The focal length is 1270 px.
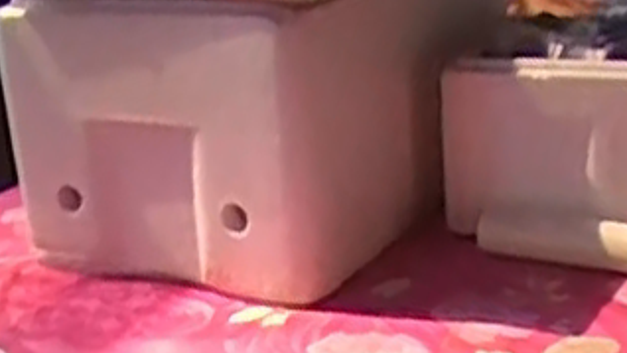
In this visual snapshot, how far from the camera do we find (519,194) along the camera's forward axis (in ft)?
3.281

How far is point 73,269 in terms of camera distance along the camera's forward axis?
1037 millimetres

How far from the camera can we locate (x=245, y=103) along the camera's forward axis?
0.907 m

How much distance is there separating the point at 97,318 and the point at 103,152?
12.8 centimetres

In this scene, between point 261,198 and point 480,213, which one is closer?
point 261,198

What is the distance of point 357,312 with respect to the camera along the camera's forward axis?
92.3 centimetres

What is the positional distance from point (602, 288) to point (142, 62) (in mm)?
379

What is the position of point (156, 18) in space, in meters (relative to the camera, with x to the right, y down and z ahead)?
(-0.113, -0.114, 0.918)

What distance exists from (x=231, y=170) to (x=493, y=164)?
8.44 inches

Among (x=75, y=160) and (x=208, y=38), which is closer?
(x=208, y=38)

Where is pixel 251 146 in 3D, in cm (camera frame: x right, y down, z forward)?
(-4.5, -2.1, 91.8)

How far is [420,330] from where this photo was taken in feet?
2.935

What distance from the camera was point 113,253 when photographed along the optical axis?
1.014 m

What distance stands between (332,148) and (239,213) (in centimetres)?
8.4

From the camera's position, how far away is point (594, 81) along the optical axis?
3.246 ft

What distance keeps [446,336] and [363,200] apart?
131 millimetres

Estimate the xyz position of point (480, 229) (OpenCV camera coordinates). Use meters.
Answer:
(0.135, 0.043, 1.021)

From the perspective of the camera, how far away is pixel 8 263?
1.051 metres

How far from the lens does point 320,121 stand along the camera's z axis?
3.059 feet

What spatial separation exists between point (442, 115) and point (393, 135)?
2.05 inches
